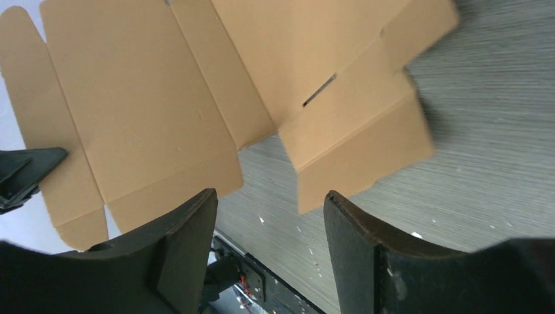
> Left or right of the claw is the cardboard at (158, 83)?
left
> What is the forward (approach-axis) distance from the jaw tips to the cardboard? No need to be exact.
0.24 m
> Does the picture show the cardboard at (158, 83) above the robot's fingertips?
yes
